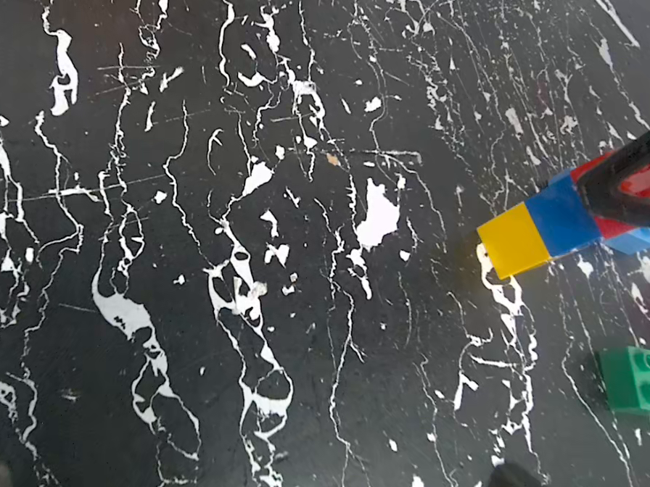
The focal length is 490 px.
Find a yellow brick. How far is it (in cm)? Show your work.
Location: (512, 239)
Endpoints: (488, 254), (538, 231)
Size in the image = sqrt((538 - 488)^2 + (254 - 231)^2) = 55 px
Physical size ≈ 3.0 cm
Distance = focal length * physical size / size in the image = 490 * 3.0 / 55 = 26.7 cm
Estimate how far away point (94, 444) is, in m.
0.200
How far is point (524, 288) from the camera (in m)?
0.291
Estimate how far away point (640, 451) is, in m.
0.272
